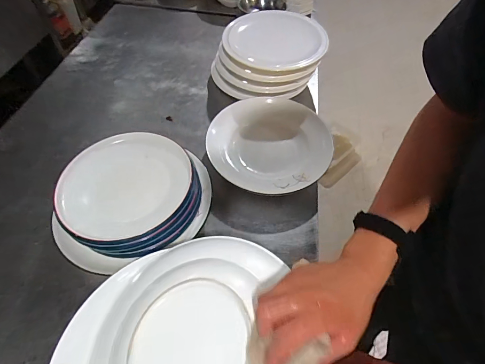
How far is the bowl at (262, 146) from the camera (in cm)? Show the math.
Endpoints: (205, 146), (333, 146)
Real size: about 31.7 cm
Size in pixels = 333 - 205 = 128 px
Focal length: about 310 px
Depth = focal length * real size / size in pixels = 310 * 31.7 / 128 = 76.8 cm
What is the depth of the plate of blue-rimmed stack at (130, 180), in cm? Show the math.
Endpoints: (56, 184), (190, 184)
Real size: about 24.8 cm
Size in pixels = 190 - 56 = 134 px
Depth = focal length * real size / size in pixels = 310 * 24.8 / 134 = 57.4 cm
